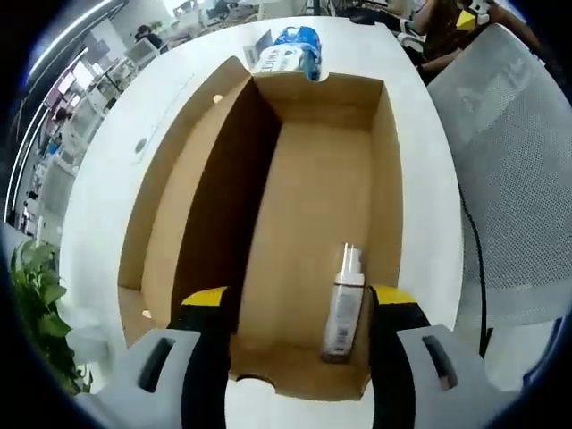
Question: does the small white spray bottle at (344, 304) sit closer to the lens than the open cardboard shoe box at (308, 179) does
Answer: Yes.

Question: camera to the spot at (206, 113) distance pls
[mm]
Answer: 245

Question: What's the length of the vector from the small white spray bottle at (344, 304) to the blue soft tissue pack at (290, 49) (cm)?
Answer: 35.4

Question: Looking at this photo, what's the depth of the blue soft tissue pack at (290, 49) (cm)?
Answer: 22.6

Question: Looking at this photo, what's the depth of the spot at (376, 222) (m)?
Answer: 0.168

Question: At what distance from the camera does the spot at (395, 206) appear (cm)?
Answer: 12.3

